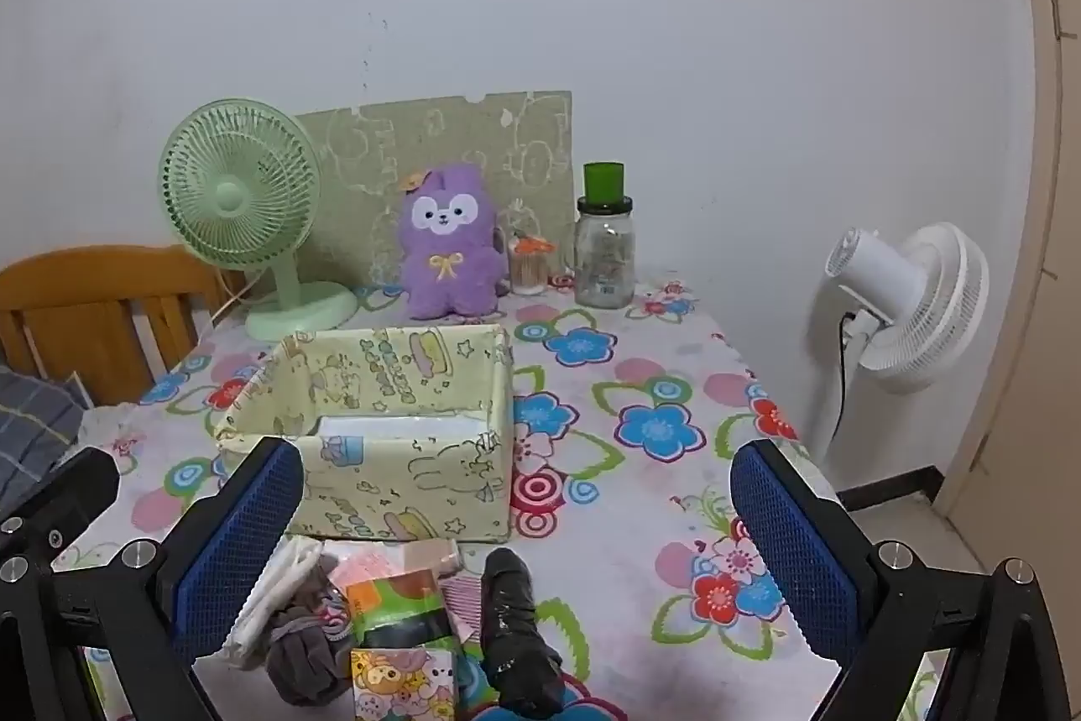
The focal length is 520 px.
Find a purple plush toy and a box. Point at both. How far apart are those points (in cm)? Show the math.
Purple plush toy: at (451, 263), depth ≈ 66.6 cm
Box: at (433, 476), depth ≈ 29.9 cm
Gap across the image ≈ 15.5 cm
Depth gap = 66.6 - 29.9 = 36.7 cm
Straight-line distance = √(gap across the image² + depth gap²) = √(15.5² + 36.7²) = 39.8 cm
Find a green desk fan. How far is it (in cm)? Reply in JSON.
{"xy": [237, 180], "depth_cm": 52.4}
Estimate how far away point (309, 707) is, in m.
0.205
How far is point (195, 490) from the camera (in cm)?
37.3
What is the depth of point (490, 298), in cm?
68.5
